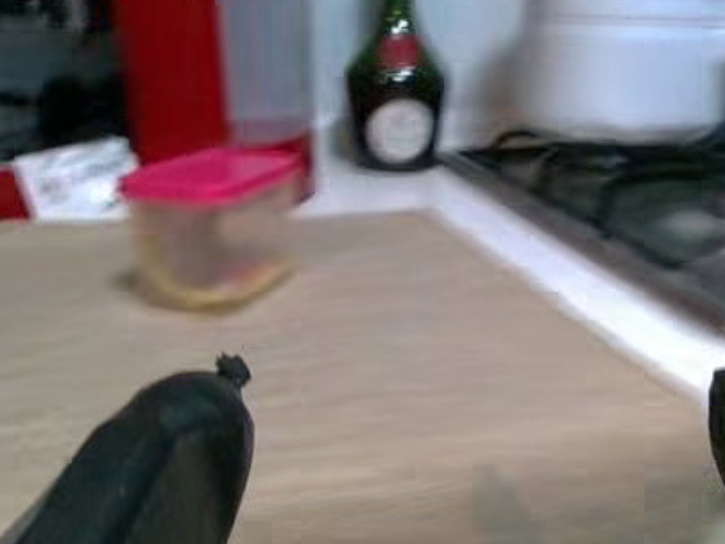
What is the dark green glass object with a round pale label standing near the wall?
A bottle
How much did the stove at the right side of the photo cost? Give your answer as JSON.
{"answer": null, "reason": "The stove's price can't be told from a photo."}
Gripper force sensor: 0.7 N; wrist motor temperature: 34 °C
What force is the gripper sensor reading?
The gripper force sensor is reading 0.7 N.
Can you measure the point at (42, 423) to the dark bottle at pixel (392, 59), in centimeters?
about 48.2 cm
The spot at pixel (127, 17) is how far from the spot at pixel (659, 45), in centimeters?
about 39.3 cm
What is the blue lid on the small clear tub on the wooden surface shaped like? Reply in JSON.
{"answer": "The lid is roughly square with rounded corners, but it is bright pink, not blue."}
